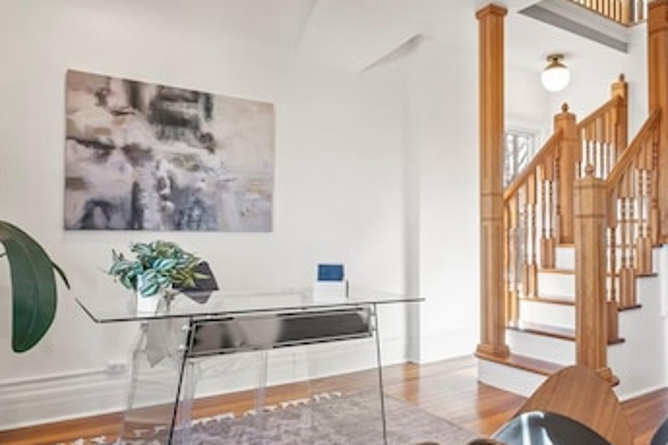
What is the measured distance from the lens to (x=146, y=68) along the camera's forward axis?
3.40 metres

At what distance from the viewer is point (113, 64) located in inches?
131

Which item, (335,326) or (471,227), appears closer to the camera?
(335,326)

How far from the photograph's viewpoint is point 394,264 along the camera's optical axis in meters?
4.31

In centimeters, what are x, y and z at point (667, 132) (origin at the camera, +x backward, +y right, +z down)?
(-354, 249, -67)

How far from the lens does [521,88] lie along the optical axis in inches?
214

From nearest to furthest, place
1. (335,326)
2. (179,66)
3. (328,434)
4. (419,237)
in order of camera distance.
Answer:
1. (335,326)
2. (328,434)
3. (179,66)
4. (419,237)

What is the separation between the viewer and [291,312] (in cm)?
223

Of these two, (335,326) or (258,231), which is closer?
(335,326)

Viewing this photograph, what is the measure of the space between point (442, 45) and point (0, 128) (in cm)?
328

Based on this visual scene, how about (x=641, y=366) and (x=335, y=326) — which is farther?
(x=641, y=366)

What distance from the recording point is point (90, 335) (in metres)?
3.27

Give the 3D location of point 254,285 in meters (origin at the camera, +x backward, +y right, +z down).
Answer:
(-3.71, -0.52, 0.44)

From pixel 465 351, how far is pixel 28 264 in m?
3.35

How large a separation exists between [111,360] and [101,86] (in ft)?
5.42

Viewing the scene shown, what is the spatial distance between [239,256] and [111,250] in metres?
0.78

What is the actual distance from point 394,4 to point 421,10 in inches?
8.8

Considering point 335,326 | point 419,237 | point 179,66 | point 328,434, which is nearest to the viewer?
point 335,326

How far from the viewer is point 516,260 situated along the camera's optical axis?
396cm

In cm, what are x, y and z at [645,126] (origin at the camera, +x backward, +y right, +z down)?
(-355, 232, -71)

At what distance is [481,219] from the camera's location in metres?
3.60

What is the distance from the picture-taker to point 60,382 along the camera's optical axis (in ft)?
10.5

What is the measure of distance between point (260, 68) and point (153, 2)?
2.47ft
